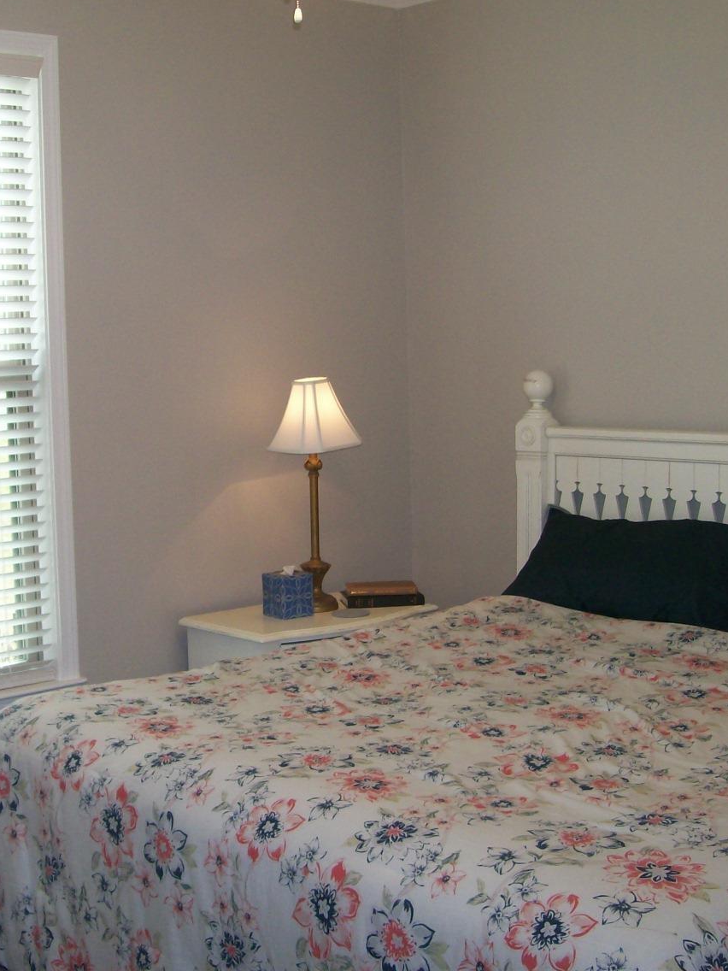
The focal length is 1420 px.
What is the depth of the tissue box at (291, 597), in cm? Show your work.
Opposite edges: (262, 593), (313, 593)
True span ~ 15.3 cm
Span in pixels = 313 - 262 = 51 px
Depth = focal length * true span / span in pixels = 1420 * 15.3 / 51 = 426.0 cm
